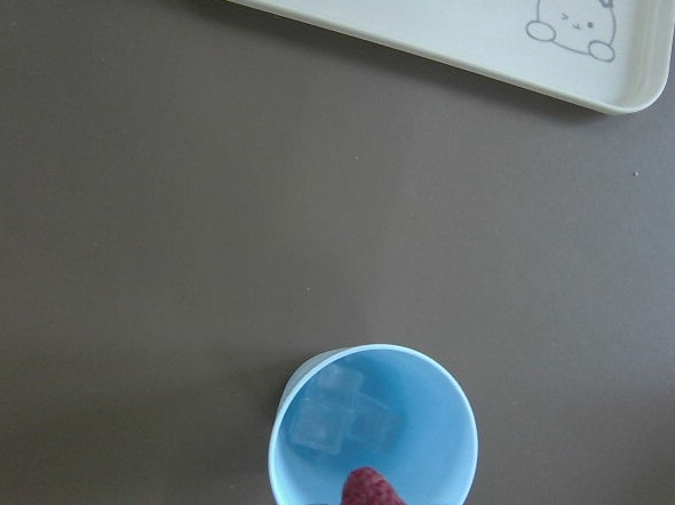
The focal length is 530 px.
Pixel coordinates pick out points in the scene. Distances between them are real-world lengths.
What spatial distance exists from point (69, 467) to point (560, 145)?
1.011 feet

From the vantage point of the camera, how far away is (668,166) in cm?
32.4

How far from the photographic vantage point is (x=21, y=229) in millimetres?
250

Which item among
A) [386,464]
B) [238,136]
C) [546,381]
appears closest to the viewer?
[386,464]

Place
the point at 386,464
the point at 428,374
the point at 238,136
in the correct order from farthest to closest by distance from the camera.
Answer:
the point at 238,136 → the point at 386,464 → the point at 428,374

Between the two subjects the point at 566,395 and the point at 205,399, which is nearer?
the point at 205,399

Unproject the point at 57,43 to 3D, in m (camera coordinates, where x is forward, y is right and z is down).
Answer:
(0.261, -0.137, -0.102)

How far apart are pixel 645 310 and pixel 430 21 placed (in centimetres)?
21.0

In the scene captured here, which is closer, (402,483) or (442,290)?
(402,483)

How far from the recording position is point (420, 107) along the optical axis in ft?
0.97

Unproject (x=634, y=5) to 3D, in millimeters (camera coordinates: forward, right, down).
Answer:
(329, 185, -155)

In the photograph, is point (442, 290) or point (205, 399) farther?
point (442, 290)

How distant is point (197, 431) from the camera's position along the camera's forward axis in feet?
0.84

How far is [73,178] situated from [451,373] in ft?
0.71

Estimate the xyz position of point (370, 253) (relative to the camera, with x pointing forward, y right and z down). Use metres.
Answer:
(0.283, 0.017, 0.000)

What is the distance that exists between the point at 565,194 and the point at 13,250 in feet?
0.96

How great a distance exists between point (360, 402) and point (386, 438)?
21 mm

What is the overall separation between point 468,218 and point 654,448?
172 mm

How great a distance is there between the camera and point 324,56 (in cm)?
28.7

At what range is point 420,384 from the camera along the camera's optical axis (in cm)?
23.2

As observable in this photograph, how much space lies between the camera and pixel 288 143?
27.9 centimetres

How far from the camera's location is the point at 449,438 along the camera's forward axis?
0.22m

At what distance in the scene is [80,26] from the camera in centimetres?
26.4
